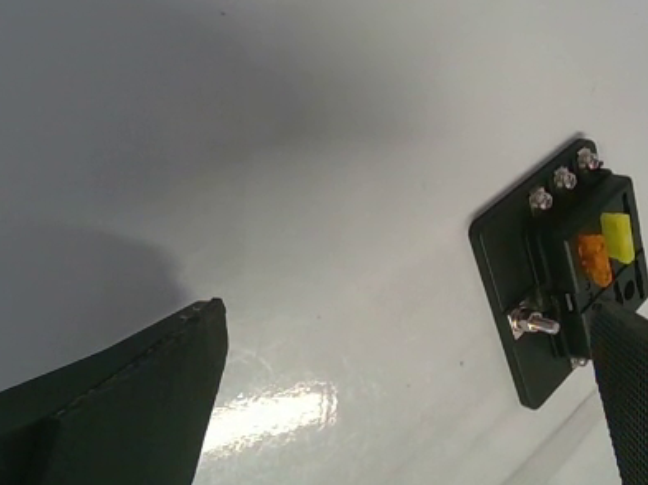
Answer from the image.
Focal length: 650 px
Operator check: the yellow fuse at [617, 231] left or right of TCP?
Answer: right
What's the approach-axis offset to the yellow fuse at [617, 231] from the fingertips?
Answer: 6.4cm
